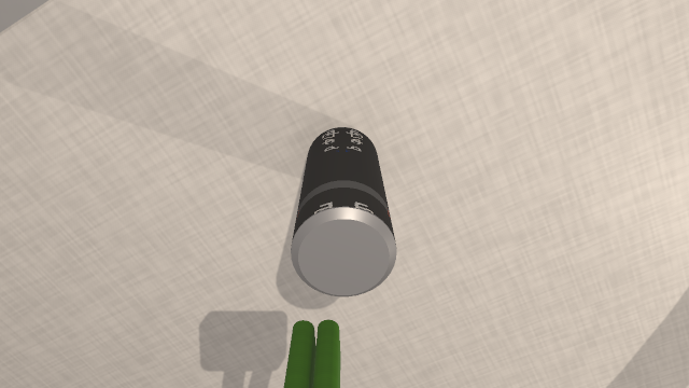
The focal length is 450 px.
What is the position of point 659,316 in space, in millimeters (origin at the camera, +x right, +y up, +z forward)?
(288, -112, 413)

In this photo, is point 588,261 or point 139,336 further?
point 139,336

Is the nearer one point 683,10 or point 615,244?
point 683,10

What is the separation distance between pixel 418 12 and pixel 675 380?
0.44 metres

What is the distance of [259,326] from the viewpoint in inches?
16.27

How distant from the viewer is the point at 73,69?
12.28 inches

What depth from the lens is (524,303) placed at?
15.93 inches

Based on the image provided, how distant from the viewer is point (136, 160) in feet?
1.12

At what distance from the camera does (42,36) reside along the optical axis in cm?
30.2

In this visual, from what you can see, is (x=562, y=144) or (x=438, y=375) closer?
(x=562, y=144)

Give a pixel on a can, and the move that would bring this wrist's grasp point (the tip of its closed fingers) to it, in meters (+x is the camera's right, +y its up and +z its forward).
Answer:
(342, 217), offset (0.006, 0.026, 0.097)

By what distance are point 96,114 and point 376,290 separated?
0.857ft

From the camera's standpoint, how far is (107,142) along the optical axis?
0.34 metres

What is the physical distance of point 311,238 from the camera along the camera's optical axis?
21.7 cm

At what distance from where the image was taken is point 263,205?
1.179 feet

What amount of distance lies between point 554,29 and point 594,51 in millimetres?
33

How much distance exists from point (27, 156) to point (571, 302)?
464mm

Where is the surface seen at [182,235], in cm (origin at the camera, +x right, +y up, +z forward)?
(-13.3, -3.4, 37.1)
